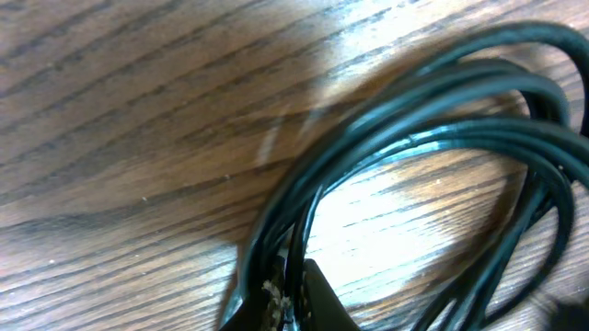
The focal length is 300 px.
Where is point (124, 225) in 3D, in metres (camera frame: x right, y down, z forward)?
(-0.050, 0.017, 0.087)

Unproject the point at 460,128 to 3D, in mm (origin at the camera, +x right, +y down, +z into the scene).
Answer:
(47, -11, 86)

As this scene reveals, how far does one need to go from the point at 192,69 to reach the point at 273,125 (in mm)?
25

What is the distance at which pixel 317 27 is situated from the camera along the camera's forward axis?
0.240ft

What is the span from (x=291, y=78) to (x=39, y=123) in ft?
0.206

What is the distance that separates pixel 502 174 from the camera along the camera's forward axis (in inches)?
4.00

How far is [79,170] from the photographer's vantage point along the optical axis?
78 mm

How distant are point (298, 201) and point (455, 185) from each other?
54 millimetres

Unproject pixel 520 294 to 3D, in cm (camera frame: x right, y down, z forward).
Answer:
(10.0, 5.8, 13.2)

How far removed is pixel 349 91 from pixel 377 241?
0.054 meters

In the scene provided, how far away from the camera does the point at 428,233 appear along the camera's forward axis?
0.353 feet

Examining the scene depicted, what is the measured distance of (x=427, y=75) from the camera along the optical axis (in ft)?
0.265

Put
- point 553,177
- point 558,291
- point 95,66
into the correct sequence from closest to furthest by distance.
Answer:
point 95,66 < point 553,177 < point 558,291

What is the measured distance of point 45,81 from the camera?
6.8 centimetres

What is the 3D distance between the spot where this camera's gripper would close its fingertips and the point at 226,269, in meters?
0.023

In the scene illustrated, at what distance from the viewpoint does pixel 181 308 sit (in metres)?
0.103

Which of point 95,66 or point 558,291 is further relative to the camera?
point 558,291

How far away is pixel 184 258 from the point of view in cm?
9.5

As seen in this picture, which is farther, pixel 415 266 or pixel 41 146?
pixel 415 266

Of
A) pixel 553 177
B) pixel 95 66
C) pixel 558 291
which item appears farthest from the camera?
pixel 558 291

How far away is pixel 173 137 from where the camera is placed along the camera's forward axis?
7.9 cm

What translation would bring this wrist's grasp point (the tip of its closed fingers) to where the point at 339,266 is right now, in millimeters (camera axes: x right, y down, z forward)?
(16, 2, 12)

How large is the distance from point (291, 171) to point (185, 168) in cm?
3.0

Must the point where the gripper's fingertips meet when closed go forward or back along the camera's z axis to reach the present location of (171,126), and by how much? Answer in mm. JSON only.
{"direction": "back", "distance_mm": 18}

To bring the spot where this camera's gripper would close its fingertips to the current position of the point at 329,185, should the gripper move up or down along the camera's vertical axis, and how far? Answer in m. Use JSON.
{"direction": "up", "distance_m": 0.028}

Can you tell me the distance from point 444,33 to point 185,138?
2.91 inches
